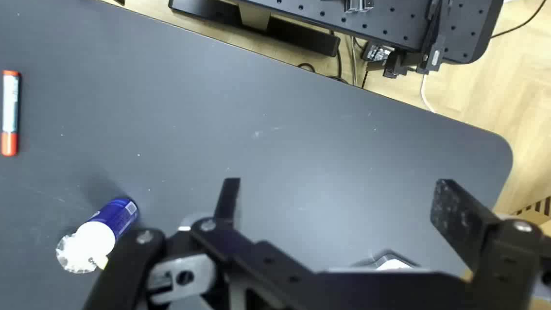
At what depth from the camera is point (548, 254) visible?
4.41 inches

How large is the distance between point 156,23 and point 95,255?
0.346 m

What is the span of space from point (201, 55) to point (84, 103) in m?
0.197

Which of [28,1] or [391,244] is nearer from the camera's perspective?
[28,1]

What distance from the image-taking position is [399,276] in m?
0.095

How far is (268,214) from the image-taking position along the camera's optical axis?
23.94 inches

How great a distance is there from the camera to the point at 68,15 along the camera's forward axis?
0.521 m

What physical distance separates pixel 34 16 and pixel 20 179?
10.04 inches

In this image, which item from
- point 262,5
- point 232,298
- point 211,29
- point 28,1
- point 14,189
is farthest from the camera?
point 211,29

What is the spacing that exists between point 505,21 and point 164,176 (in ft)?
4.504

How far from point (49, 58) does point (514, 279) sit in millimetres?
623

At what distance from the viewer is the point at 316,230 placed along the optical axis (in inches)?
24.42

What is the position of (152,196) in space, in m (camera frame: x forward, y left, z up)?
(0.593, 0.205, -0.069)

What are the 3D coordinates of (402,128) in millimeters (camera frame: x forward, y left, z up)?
(589, -208, 44)

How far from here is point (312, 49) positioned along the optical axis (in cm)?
126.6

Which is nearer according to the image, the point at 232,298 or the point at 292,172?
the point at 232,298

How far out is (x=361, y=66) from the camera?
51.72 inches

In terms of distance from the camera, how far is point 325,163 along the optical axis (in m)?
0.594

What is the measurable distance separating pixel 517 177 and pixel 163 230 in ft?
4.783

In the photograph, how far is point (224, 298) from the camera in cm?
10.6

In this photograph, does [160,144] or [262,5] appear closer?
[262,5]

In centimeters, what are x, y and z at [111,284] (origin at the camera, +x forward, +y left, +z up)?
(8.8, 4.0, -3.2)

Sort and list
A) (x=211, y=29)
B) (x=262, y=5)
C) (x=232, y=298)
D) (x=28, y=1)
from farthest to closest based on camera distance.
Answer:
(x=211, y=29) > (x=28, y=1) > (x=262, y=5) > (x=232, y=298)
